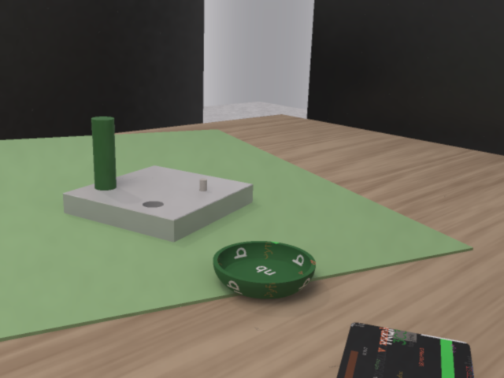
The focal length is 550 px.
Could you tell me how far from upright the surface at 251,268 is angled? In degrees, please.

90 deg

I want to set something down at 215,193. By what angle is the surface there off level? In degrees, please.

0 deg

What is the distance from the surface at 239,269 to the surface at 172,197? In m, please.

0.106 m

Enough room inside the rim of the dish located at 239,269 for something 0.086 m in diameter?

nope

